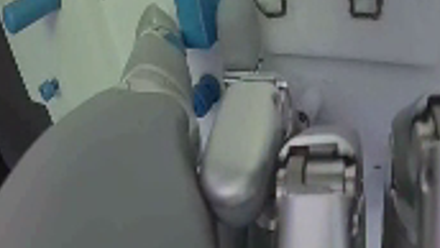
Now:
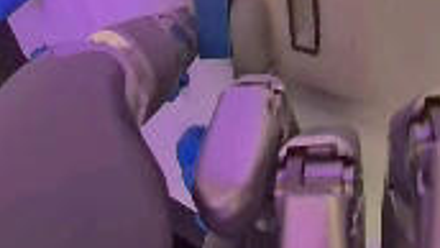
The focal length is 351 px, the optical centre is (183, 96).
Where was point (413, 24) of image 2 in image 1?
out of view
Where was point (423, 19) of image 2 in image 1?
out of view
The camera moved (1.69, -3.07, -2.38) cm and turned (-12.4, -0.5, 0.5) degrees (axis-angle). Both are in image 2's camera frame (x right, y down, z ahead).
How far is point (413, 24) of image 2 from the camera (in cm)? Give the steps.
Match in image 1: out of view, so can't triangulate
Depth ≈ 9.7 cm
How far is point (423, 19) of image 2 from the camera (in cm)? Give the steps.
Match in image 1: out of view, so can't triangulate
Depth ≈ 9.3 cm
